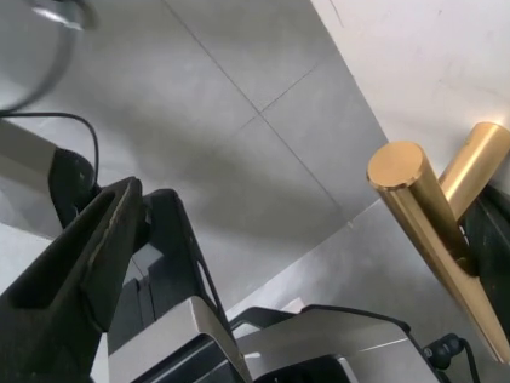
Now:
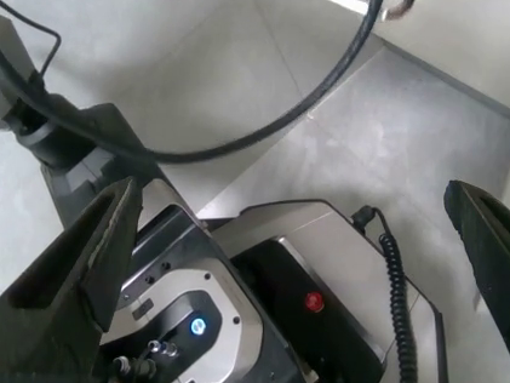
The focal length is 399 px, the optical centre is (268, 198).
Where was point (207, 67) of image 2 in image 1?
[257, 166]
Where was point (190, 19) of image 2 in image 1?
[234, 125]
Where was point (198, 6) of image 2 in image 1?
[242, 113]
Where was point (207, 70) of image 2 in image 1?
[257, 169]
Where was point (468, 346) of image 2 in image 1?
out of view
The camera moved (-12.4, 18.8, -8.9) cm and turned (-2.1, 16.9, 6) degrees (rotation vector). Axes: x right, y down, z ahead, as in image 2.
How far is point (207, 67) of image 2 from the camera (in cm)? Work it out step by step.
Same point in image 1: (257, 166)
Lens distortion: small
Corrected for the turn = (257, 166) rotated by (2.1, -16.9, -6) degrees = (130, 157)
Parallax in y = 157 - 67 = 90 px
Pixels from centre = 157 - 198 = -41 px
Depth = (focal length * move down - pixels from centre * move ahead) / parallax = (399 * 18.8 - (-41) * (-8.9)) / 90 = (7501.2 - 364.9) / 90 = 7136.3 / 90 = 79.3 cm
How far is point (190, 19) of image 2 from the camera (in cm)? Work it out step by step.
Same point in image 1: (234, 125)
Lens distortion: small
Corrected for the turn = (234, 125) rotated by (2.1, -16.9, -6) degrees = (99, 114)
Parallax in y = 114 - 19 = 95 px
Pixels from centre = 114 - 198 = -84 px
Depth = (focal length * move down - pixels from centre * move ahead) / parallax = (399 * 18.8 - (-84) * (-8.9)) / 95 = (7501.2 - 747.6) / 95 = 6753.6 / 95 = 71.1 cm
